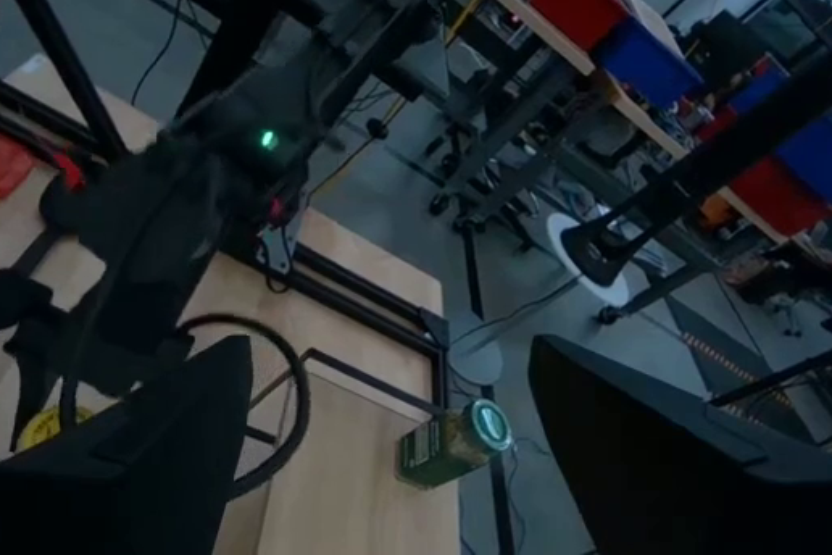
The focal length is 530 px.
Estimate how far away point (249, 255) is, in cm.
73.4
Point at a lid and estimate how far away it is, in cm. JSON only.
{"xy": [489, 418], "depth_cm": 43.5}
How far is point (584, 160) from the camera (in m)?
2.33
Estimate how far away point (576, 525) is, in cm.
197.3
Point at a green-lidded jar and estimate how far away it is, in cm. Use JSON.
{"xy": [450, 447], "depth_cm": 43.8}
